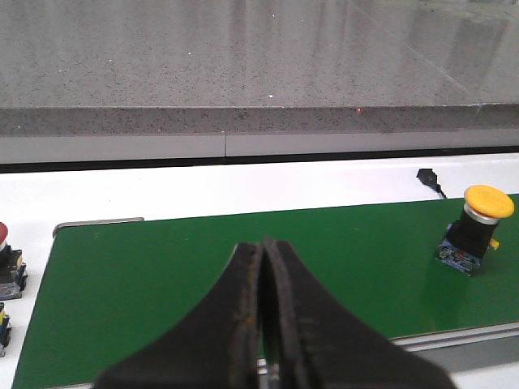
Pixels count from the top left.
In a horizontally flipped copy of this photo, is the yellow button seen at (487,200) to the left or right of the green conveyor belt seen at (119,283)?
(1) left
(2) right
Answer: (1)
Which vertical line of a 3x3 composition grid lies closer to the green conveyor belt seen at (119,283): left or right?
(1) left
(2) right
Answer: (1)
The arm nudges the red cap seen at (2,226) directly toward the yellow button seen at (487,200). In which image direction does the red cap seen at (2,226) move, right or left?
(1) right
(2) left
Answer: (1)
If the red cap seen at (2,226) slid sideways at a constant speed, which way, left or right, would get it out of the photo later?
(1) left
(2) right
Answer: (2)
